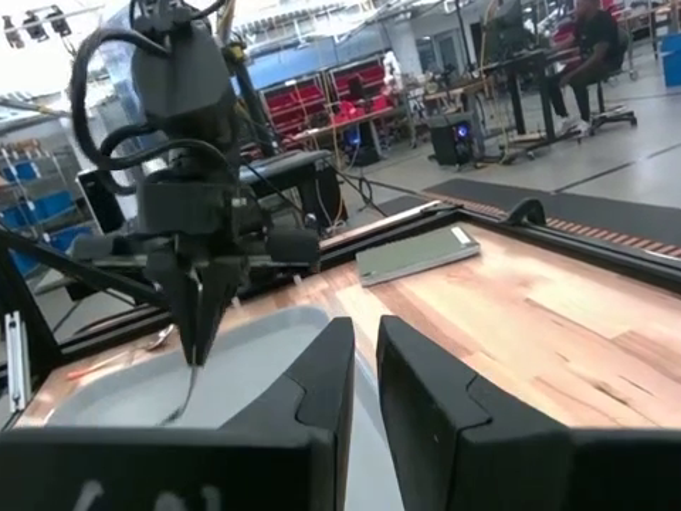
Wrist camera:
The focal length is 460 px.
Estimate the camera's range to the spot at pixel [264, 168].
4.0 ft
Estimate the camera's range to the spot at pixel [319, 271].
2.6 ft
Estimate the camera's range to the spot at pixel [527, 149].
15.9 ft
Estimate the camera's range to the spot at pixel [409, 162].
16.9 ft
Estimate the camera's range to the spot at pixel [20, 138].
10.5 ft
